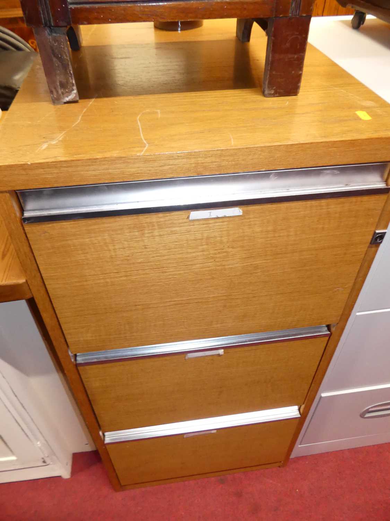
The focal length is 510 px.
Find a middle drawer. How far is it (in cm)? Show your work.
Pixel: (203, 383)
Edges: (91, 399), (318, 364)
Span in the image = √((318 - 91)² + (399 - 364)²) = 230 px
Actual span ≈ 41.6 cm
Distance from the camera = focal length · actual span / span in the image = 510 · 41.6 / 230 = 92.2 cm
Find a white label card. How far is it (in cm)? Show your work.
Pixel: (215, 213)
Edges: (189, 216), (242, 211)
Span in the image = √((242 - 189)² + (216 - 211)²) = 53 px
Actual span ≈ 6.9 cm
Distance from the camera = focal length · actual span / span in the image = 510 · 6.9 / 53 = 66.4 cm
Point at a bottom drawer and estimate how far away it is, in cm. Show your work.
Pixel: (201, 452)
Edges: (114, 464), (291, 438)
Span in the image = √((291 - 114)² + (464 - 438)²) = 179 px
Actual span ≈ 38.7 cm
Distance from the camera = focal length · actual span / span in the image = 510 · 38.7 / 179 = 110.3 cm
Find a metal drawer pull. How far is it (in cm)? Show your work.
Pixel: (200, 344)
Edges: (76, 359), (327, 330)
Span in the image = √((327 - 76)² + (359 - 330)²) = 253 px
Actual span ≈ 42.0 cm
Distance from the camera = focal length · actual span / span in the image = 510 · 42.0 / 253 = 84.7 cm
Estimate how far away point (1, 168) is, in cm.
59.5
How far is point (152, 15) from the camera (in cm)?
63.2
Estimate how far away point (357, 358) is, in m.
0.965
